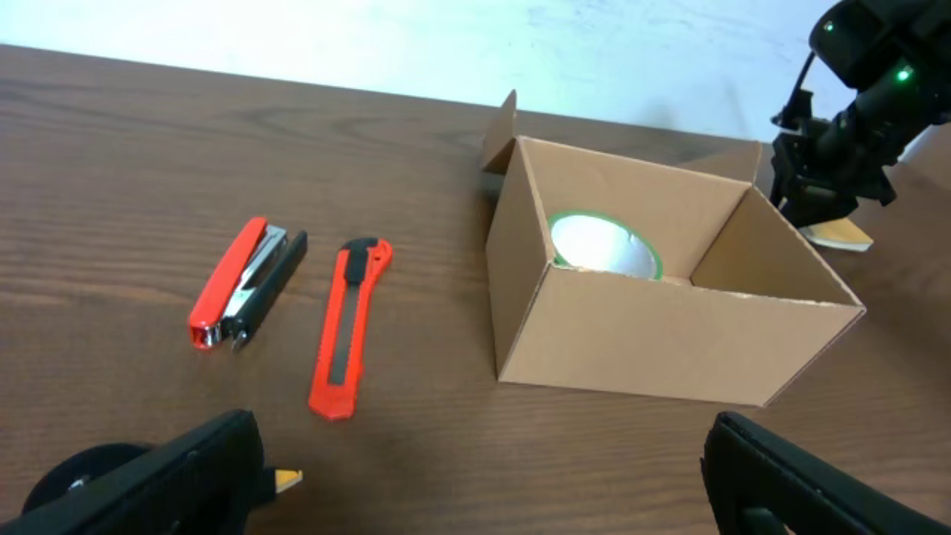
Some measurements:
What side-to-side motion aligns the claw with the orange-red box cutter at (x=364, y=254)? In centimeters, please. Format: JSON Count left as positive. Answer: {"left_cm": 8.1}
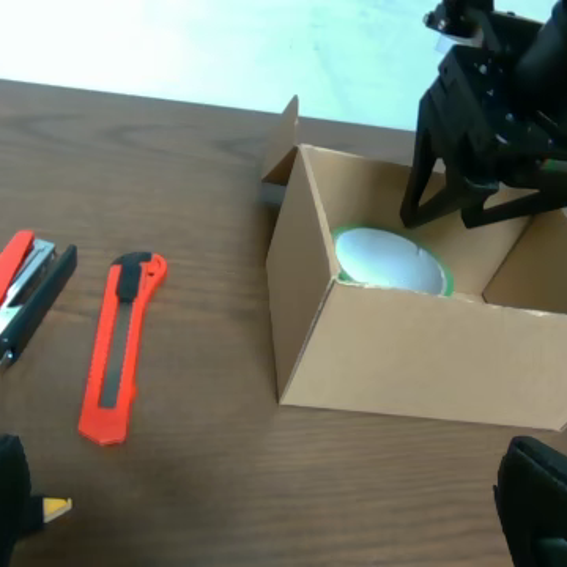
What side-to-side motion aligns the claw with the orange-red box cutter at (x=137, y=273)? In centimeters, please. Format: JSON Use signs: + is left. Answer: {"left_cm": 8.1}
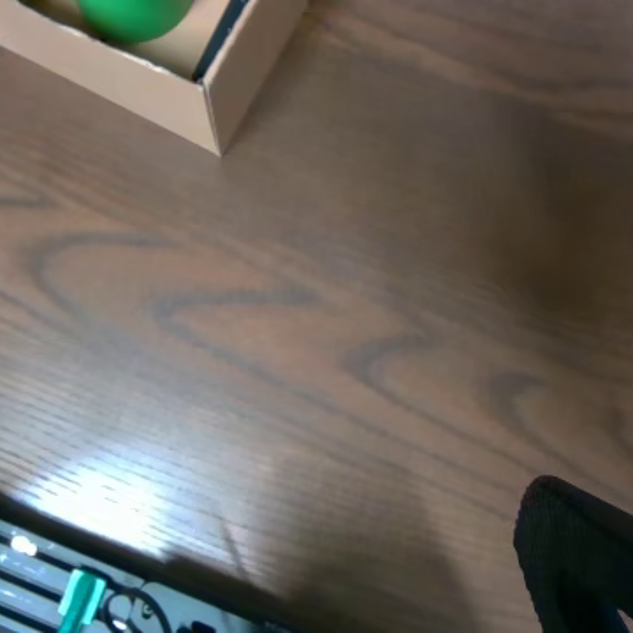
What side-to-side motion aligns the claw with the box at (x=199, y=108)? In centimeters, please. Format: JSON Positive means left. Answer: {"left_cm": 2.8}
